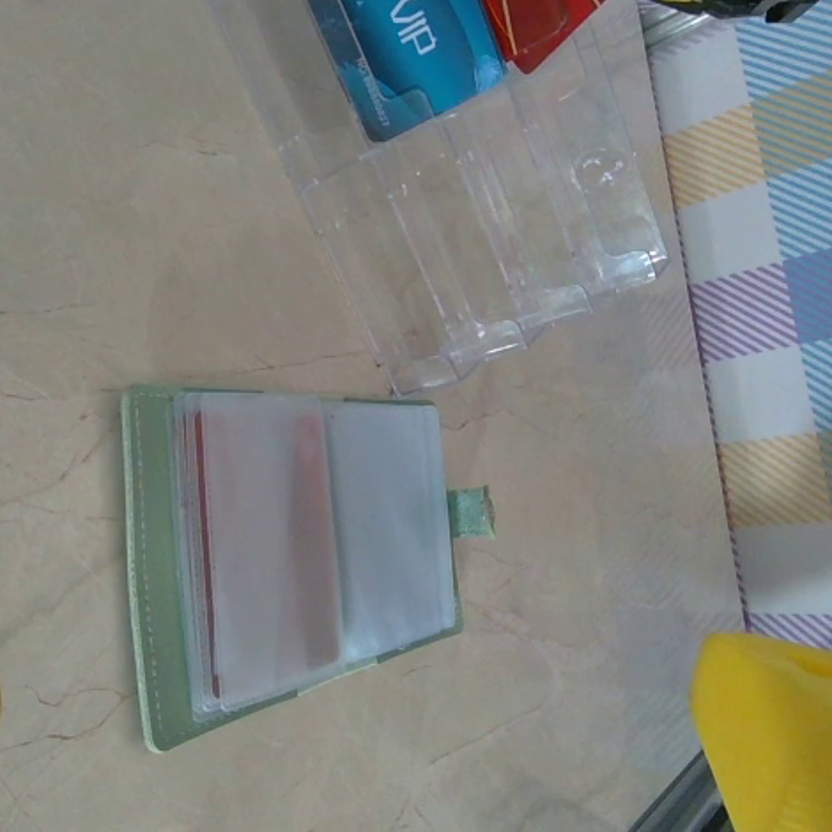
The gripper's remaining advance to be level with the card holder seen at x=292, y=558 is 11.9cm.
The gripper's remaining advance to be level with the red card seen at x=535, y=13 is 23.4cm.
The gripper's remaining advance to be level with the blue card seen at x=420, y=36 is 23.6cm.
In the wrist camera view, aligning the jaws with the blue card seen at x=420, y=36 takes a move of 3.2cm to the right and 8.5cm up.
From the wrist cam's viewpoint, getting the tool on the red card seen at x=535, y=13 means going up.
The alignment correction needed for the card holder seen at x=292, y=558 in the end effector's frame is 1.5cm to the left and 7.4cm down.
